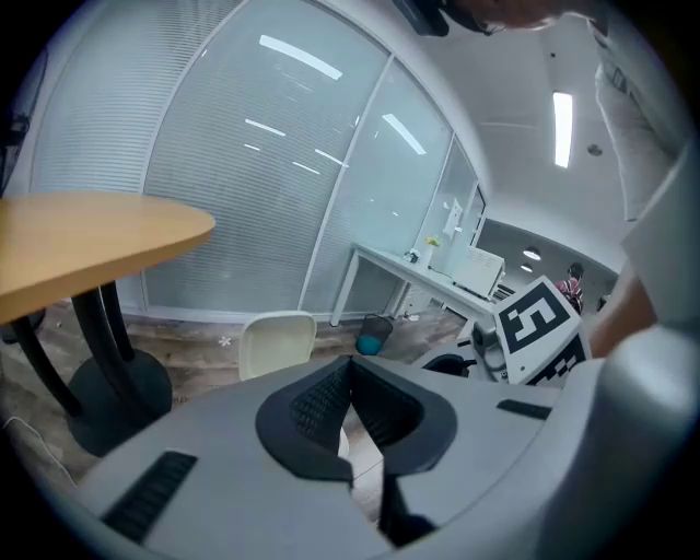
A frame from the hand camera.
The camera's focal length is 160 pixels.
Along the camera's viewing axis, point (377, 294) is 1.69 meters out.
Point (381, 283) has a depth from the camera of 1.64 meters.
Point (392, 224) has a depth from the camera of 1.39 meters.
